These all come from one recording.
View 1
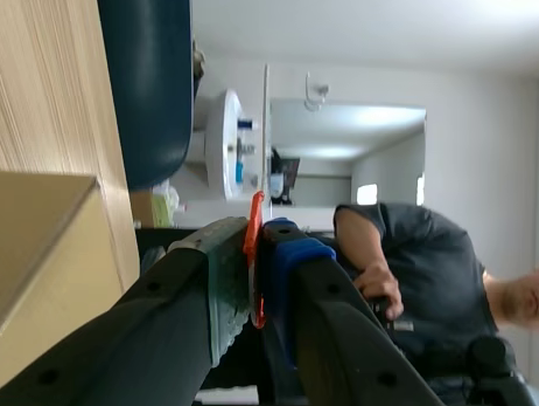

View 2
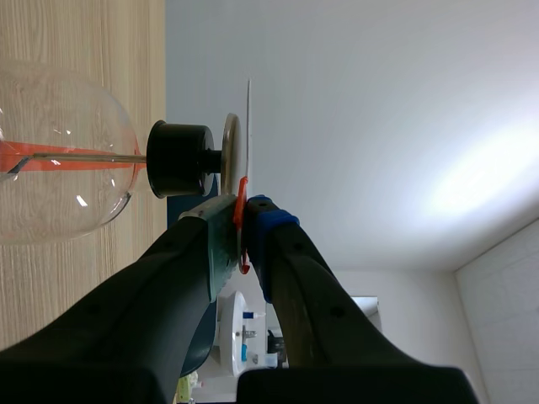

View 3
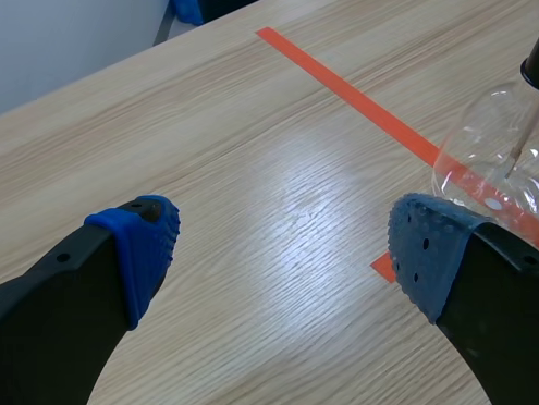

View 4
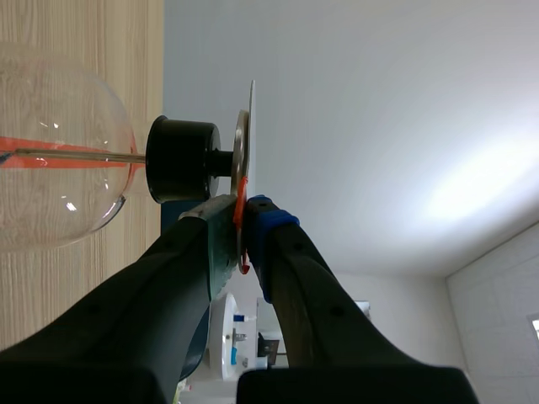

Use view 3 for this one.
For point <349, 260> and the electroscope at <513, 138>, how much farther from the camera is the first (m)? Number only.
0.05
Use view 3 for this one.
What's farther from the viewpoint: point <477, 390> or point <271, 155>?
point <271, 155>
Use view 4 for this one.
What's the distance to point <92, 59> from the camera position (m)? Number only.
0.29
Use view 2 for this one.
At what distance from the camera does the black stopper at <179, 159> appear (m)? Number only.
0.15
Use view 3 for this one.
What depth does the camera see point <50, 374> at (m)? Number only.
0.08
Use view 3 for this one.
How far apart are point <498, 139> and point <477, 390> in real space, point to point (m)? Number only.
0.15
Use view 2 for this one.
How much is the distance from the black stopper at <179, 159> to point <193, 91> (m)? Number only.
1.16
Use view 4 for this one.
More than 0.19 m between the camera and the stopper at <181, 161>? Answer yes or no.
no
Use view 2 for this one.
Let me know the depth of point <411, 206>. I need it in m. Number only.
1.94
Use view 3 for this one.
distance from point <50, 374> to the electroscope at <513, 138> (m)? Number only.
0.27
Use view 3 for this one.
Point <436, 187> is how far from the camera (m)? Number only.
0.34
